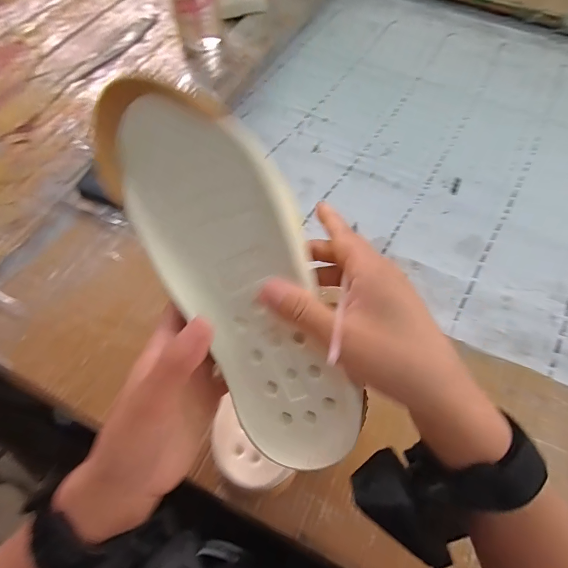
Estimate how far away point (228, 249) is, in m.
0.196
